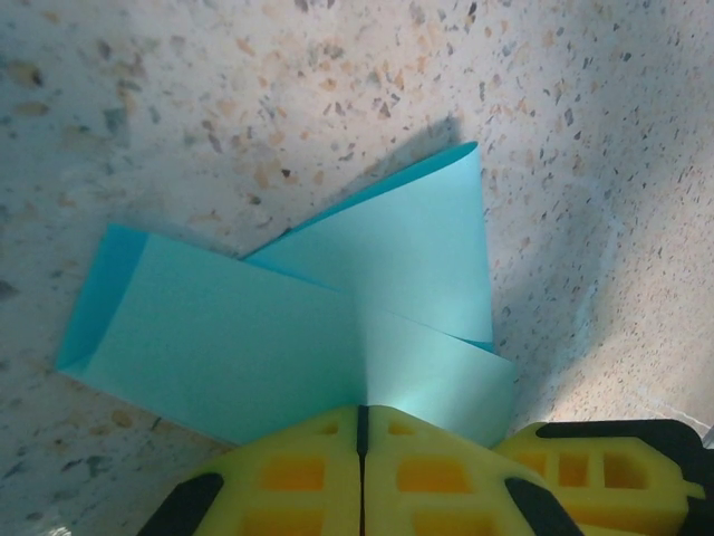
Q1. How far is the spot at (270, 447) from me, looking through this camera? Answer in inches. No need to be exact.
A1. 3 in.

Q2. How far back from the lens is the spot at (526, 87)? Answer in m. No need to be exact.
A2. 0.09 m.

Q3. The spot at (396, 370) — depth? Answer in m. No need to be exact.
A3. 0.09 m.

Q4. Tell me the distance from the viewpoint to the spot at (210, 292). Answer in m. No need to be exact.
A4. 0.06 m.

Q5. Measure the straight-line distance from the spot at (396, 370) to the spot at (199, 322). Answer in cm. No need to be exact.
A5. 5 cm.

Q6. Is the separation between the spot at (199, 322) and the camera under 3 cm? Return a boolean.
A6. False

